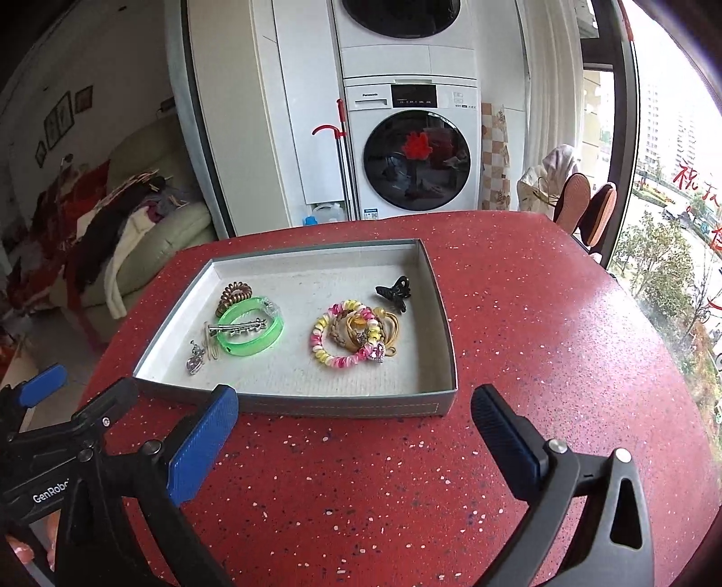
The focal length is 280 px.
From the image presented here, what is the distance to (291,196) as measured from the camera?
3.537 ft

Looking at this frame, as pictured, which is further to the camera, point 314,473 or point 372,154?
point 372,154

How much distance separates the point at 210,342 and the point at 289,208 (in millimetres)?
884

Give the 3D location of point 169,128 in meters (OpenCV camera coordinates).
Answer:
(-1.010, -0.990, 1.028)

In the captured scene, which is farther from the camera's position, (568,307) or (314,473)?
(568,307)

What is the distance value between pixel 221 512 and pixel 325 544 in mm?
80

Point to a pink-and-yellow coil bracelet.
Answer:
(345, 336)

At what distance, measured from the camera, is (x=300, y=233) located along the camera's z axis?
1.510 feet

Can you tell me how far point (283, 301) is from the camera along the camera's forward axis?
0.314 m

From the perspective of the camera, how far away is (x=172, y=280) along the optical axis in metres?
0.411

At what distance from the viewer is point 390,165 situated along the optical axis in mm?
1127

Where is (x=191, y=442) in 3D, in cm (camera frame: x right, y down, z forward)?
(-5.0, 4.1, 6.8)

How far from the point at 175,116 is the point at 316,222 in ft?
3.571

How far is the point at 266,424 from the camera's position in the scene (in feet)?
0.663

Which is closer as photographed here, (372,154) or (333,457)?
(333,457)

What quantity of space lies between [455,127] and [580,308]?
109.3cm

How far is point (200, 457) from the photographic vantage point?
7.1 cm

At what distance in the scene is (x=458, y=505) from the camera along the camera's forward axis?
139 mm
